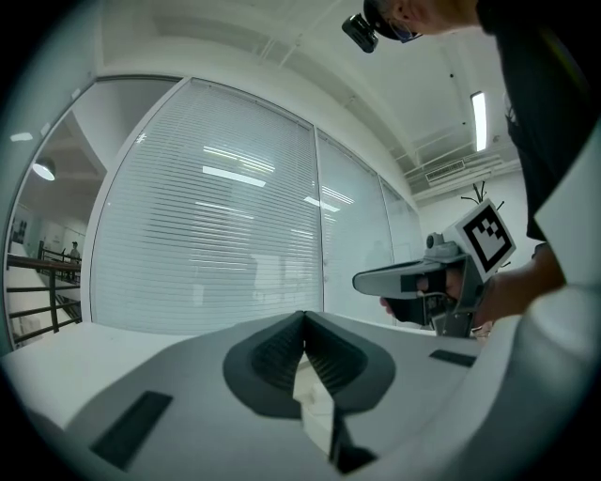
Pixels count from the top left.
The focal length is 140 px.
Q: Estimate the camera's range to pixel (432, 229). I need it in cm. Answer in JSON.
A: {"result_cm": 251.5}
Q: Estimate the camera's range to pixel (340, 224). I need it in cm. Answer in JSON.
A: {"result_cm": 95.9}
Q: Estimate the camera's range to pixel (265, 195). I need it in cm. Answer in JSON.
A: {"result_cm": 69.1}
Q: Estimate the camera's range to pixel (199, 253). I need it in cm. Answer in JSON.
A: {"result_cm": 48.3}
